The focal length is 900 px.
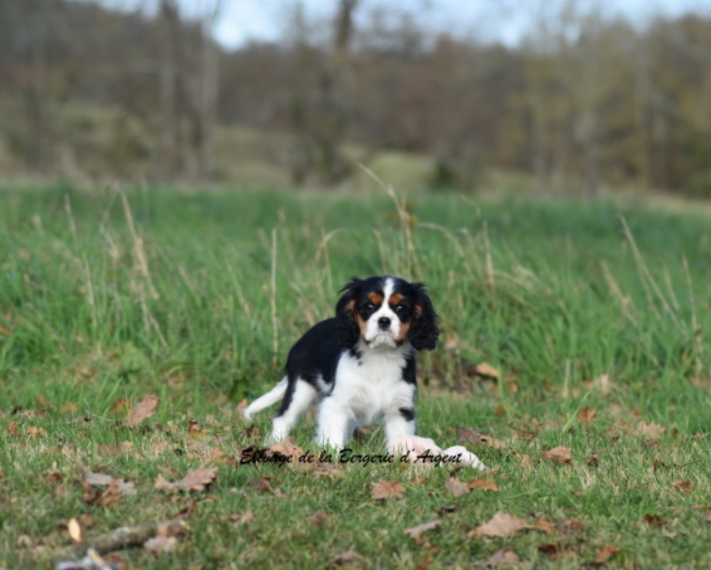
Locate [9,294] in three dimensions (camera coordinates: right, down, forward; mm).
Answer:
(-2739, 74, 7152)

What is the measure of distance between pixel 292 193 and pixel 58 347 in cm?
750

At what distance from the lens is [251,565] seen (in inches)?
136

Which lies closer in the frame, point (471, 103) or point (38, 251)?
point (38, 251)

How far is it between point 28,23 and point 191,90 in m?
8.86

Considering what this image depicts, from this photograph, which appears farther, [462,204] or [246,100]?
[246,100]

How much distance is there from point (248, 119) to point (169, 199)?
21.0 meters

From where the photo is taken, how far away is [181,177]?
25.8 metres

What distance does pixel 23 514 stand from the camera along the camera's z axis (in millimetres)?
3656

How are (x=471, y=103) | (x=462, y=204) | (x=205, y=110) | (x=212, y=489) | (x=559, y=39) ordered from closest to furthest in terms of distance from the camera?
(x=212, y=489), (x=462, y=204), (x=205, y=110), (x=559, y=39), (x=471, y=103)

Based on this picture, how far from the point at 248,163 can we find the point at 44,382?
2917 centimetres

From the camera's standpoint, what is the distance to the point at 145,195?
10062mm

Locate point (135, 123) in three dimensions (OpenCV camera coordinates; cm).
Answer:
(-763, -560, 3136)

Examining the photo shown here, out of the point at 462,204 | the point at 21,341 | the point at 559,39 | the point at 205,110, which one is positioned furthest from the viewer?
the point at 559,39

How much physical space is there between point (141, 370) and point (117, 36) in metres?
27.5

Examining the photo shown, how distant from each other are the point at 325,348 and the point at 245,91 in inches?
1349

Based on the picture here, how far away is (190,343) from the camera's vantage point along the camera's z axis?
22.5 feet

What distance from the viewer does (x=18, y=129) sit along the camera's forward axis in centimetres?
2964

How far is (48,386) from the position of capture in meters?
6.07

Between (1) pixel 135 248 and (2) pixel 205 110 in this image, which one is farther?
(2) pixel 205 110

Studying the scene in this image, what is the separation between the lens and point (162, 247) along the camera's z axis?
810 centimetres

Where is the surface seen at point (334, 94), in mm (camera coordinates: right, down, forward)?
(-597, -5374, 25484)

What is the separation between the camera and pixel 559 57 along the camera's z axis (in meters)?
34.6
